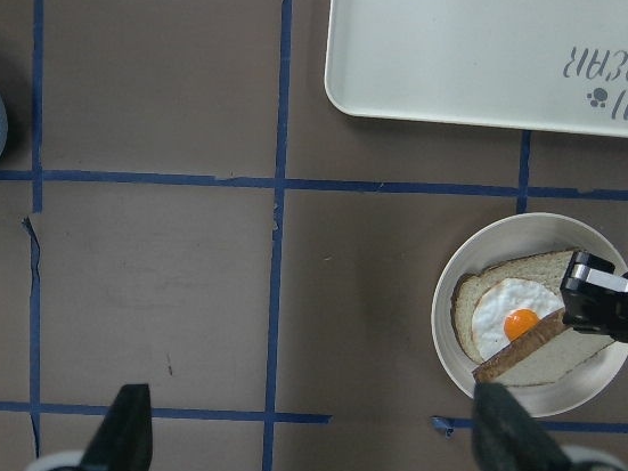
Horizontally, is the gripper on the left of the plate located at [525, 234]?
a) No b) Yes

b) Yes

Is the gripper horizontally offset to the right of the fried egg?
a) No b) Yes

a) No

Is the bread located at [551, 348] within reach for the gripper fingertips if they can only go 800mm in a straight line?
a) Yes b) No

a) Yes

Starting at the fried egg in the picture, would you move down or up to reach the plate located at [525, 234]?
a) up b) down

a) up

